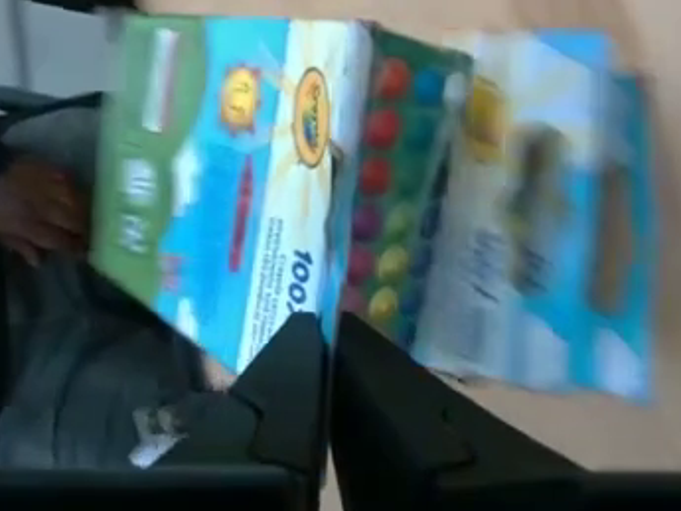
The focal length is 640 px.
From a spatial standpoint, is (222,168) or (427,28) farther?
(427,28)

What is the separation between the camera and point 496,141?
136mm

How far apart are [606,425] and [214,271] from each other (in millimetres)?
110

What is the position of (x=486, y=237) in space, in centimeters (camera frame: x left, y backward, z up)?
(-2.9, -13.5, 0.4)

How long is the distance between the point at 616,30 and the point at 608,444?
105 mm

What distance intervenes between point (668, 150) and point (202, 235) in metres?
0.113

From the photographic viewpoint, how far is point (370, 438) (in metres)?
0.074

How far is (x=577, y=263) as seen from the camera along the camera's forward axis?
0.436 ft

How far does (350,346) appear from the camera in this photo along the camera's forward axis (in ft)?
0.291

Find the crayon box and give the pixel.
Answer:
(283, 314)

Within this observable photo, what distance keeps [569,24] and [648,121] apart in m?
0.033

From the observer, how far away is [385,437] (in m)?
0.069

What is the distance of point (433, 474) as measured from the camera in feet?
0.193

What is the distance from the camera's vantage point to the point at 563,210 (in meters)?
0.133

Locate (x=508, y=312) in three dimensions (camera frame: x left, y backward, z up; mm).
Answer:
(-33, -134, -11)

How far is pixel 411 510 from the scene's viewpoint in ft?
0.205

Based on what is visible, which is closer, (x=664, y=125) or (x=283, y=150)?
(x=283, y=150)

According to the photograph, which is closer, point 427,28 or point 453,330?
point 453,330
